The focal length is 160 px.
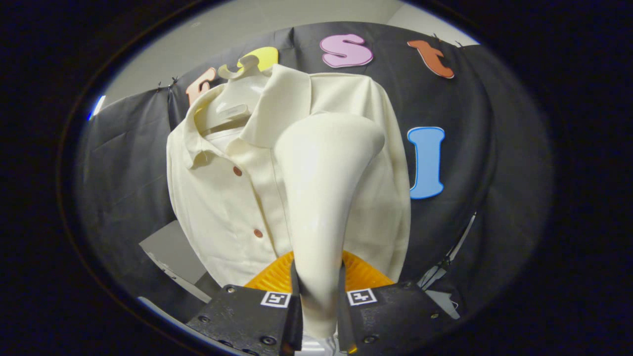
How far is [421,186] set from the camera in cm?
51.4

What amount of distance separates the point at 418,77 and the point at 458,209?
0.66m

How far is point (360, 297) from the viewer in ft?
0.20

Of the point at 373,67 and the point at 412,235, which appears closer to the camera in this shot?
the point at 373,67

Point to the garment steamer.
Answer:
[324,198]

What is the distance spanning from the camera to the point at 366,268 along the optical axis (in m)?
0.10

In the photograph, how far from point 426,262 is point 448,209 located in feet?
1.42

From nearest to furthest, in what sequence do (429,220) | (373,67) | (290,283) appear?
(290,283), (373,67), (429,220)

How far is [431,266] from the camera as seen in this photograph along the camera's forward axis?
718mm

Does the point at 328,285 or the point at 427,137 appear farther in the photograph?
the point at 427,137

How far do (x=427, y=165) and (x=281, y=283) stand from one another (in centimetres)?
59.9

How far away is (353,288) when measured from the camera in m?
0.08

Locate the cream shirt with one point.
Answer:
[217,198]

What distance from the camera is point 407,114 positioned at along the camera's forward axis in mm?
457

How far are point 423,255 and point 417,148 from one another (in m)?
0.62

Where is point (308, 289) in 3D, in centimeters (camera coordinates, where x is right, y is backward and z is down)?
(-0.9, -9.3, 8.6)

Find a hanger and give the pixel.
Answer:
(245, 92)

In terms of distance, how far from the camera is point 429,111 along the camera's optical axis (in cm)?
43.5

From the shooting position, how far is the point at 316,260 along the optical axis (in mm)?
98

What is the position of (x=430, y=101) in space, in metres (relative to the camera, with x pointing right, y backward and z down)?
(0.406, -0.417, -0.354)
